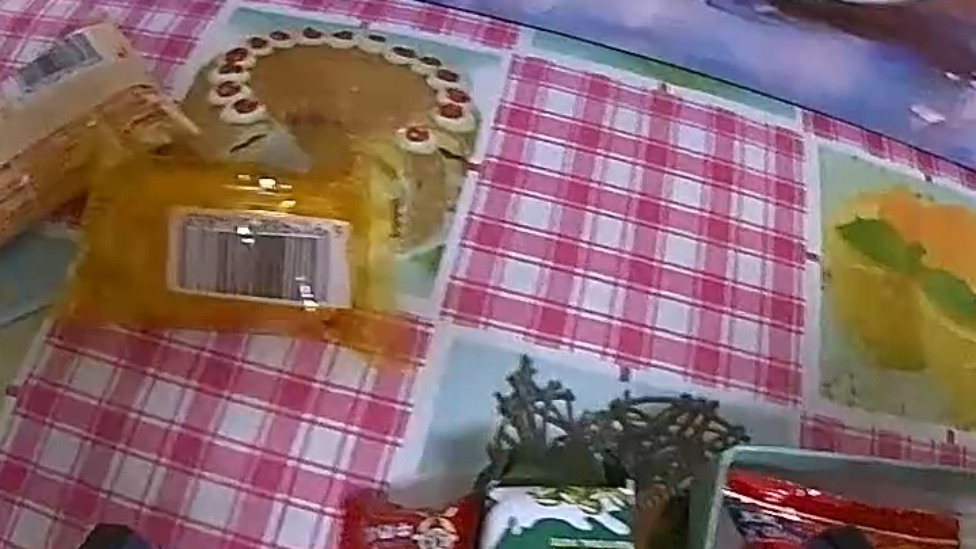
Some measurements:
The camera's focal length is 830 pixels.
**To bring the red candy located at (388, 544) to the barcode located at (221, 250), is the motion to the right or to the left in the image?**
left

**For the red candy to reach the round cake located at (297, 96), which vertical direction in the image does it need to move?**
up

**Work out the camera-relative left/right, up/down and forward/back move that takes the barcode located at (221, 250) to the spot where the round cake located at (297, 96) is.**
right: 0.1 inches, up: 2.5 inches, forward: 3.2 inches

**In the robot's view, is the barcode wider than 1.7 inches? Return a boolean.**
false

